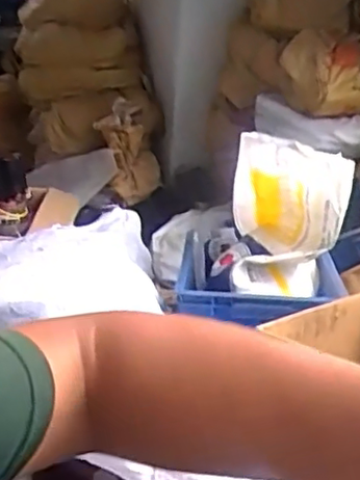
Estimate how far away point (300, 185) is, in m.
1.181
